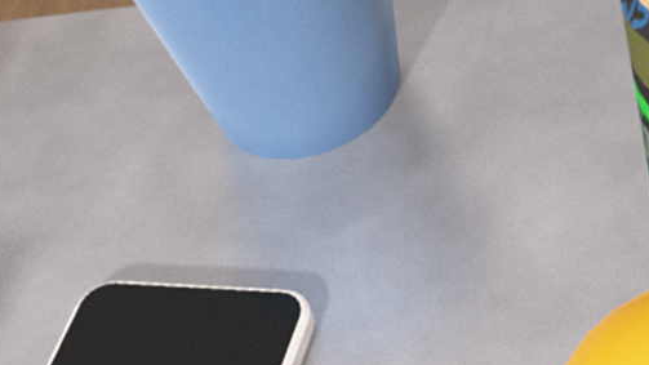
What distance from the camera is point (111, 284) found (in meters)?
0.484

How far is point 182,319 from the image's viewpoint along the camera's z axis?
466 mm

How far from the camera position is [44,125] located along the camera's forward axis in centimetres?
56.2

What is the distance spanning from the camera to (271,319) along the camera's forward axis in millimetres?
456
